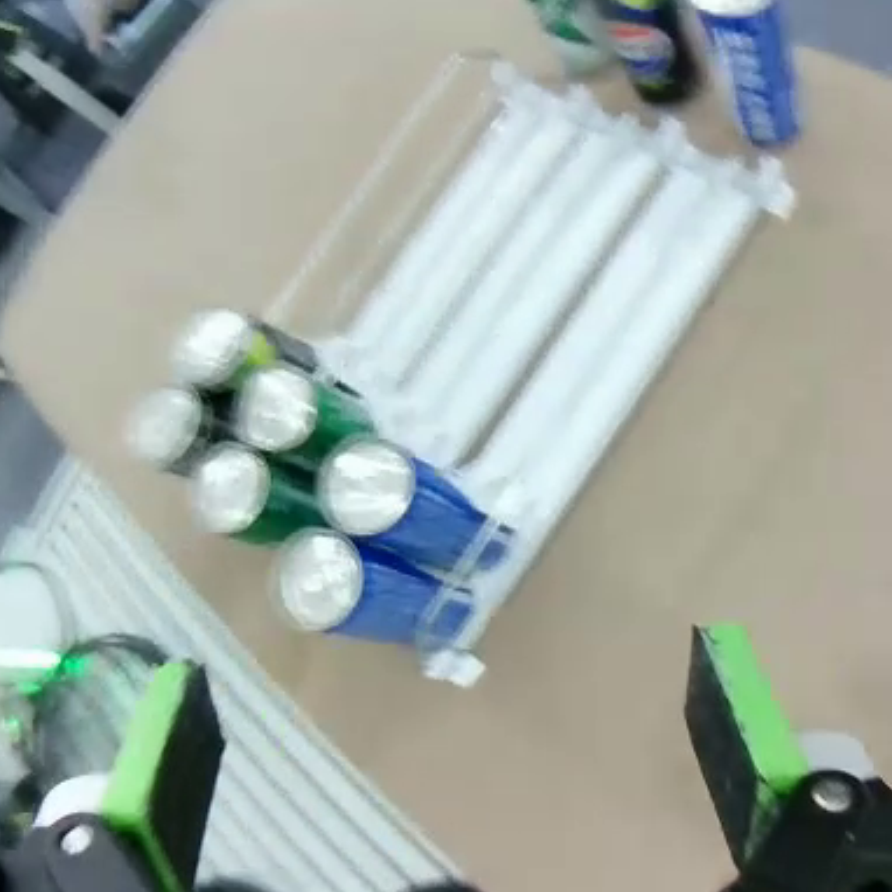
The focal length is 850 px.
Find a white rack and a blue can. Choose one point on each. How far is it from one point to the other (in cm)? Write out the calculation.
White rack: pixel (528, 302), depth ≈ 56.7 cm
Blue can: pixel (384, 496), depth ≈ 41.2 cm
Difference across the image ≈ 14.2 cm
Depth difference = 56.7 − 41.2 = 15.5 cm
Straight-line distance = √(difference across the image² + depth difference²) = √(14.2² + 15.5²) = 21.0 cm
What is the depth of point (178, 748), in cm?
11.3
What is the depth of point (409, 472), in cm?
41.3
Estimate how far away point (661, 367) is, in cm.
52.3
